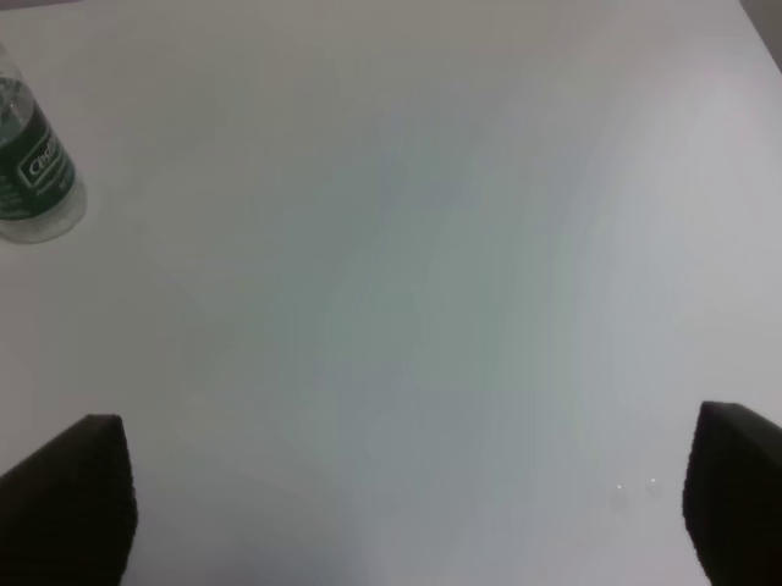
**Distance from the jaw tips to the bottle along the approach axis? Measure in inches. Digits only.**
12.0

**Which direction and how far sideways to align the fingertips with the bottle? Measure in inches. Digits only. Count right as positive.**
-7.7

